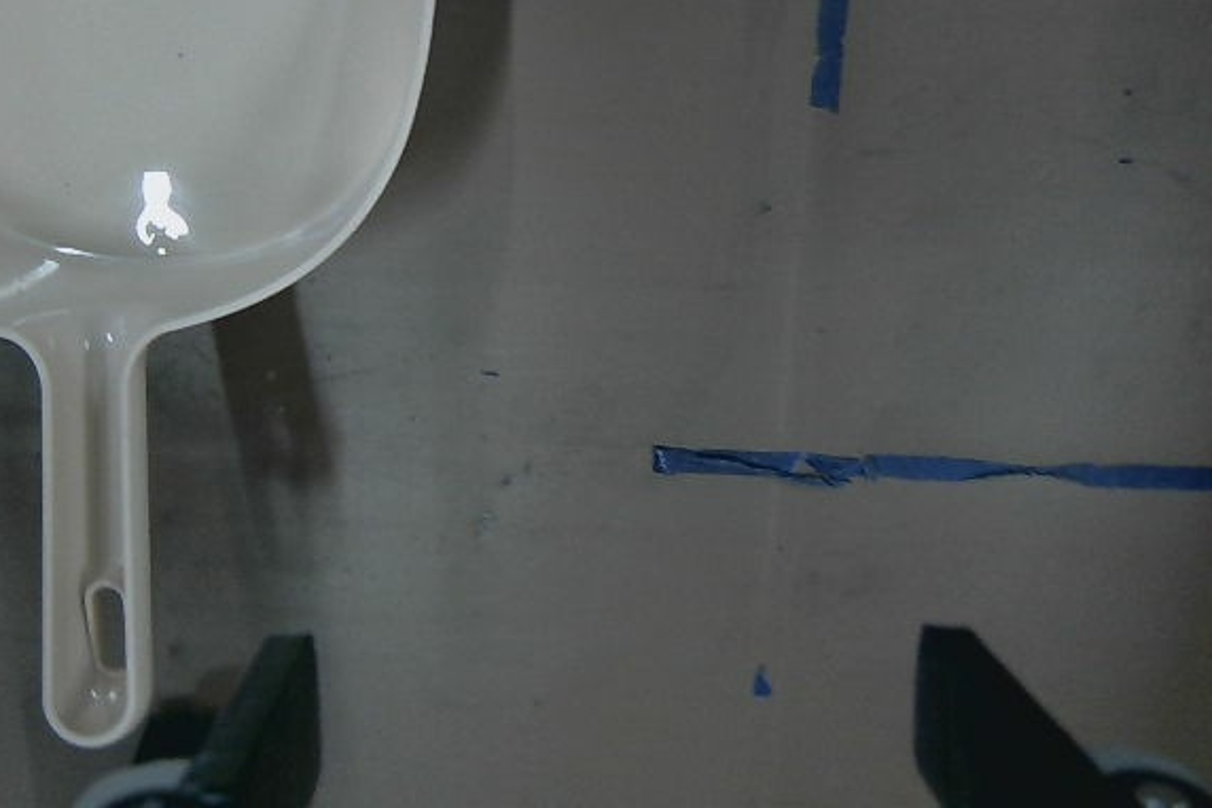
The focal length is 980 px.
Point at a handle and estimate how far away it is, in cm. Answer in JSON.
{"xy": [98, 616], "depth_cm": 30.4}
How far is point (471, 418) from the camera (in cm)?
37.9
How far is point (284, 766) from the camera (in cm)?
12.6
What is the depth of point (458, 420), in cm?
37.9
